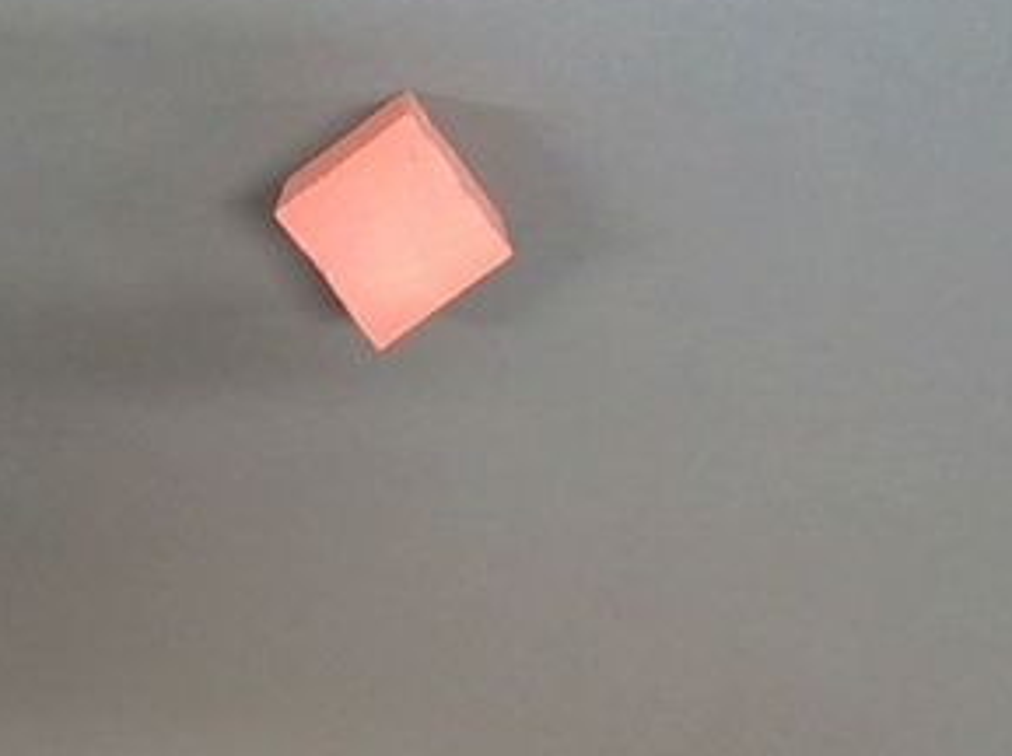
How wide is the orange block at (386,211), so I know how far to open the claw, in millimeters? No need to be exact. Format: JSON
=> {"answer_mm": 62}
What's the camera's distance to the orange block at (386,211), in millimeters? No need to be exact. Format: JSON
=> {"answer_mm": 478}
